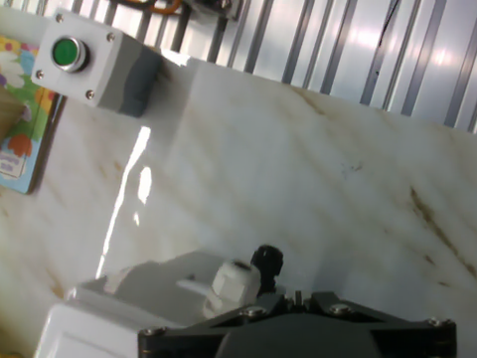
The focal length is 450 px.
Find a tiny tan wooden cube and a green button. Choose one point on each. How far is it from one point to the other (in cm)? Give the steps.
Tiny tan wooden cube: pixel (2, 105), depth ≈ 44.7 cm
Green button: pixel (65, 49), depth ≈ 38.7 cm
Difference across the image ≈ 10.2 cm
Depth difference = 44.7 − 38.7 = 6.0 cm
Distance = √(difference across the image² + depth difference²) = √(10.2² + 6.0²) = 11.8 cm
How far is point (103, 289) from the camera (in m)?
0.276
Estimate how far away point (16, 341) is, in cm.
48.0
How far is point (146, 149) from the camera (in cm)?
46.2
